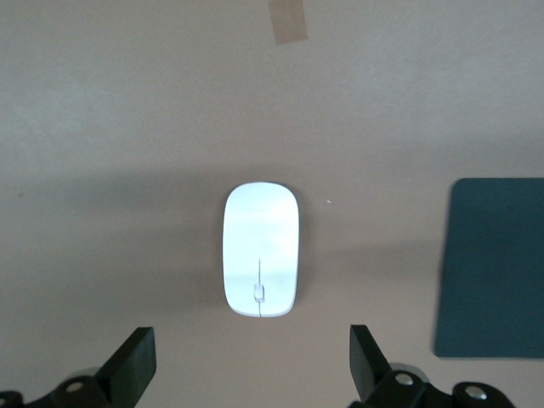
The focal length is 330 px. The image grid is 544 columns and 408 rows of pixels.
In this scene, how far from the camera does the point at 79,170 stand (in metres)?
0.26

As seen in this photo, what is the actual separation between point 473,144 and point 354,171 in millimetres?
92

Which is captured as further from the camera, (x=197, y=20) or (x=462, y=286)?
(x=462, y=286)

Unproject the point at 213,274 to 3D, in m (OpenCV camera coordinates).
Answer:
(-0.051, 0.057, 0.278)

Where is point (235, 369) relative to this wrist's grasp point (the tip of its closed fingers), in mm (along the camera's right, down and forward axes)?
(-26, 85, 134)

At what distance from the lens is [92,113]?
24.8 cm

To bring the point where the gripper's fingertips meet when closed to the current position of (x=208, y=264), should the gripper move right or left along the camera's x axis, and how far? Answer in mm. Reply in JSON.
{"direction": "left", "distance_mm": 45}

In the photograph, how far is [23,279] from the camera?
0.28 m

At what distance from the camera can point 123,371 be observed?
11.9cm

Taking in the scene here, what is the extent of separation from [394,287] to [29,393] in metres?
0.35

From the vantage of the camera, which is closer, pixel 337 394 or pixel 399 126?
pixel 399 126

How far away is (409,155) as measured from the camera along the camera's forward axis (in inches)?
9.91

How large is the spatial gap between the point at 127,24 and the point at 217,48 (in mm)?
66

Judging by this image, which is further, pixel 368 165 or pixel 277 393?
pixel 277 393

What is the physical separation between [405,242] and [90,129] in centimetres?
26.4

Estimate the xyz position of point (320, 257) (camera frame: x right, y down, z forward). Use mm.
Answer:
(37, 41, 273)

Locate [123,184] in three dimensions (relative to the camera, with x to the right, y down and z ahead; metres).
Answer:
(-0.120, -0.018, 0.261)

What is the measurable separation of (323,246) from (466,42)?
0.598 ft

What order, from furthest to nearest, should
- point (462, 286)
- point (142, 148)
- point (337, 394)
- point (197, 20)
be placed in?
1. point (337, 394)
2. point (462, 286)
3. point (142, 148)
4. point (197, 20)

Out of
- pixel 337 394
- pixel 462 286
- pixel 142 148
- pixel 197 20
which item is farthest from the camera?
pixel 337 394

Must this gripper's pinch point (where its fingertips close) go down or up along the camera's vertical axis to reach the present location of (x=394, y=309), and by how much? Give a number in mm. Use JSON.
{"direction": "down", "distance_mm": 25}

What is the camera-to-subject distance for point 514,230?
0.865 ft

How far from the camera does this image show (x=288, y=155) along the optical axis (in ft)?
0.83

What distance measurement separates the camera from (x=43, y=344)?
29.5cm

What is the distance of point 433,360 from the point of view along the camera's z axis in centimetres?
29.2

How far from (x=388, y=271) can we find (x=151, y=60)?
247mm

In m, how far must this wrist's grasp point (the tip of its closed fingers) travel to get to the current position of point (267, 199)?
0.11
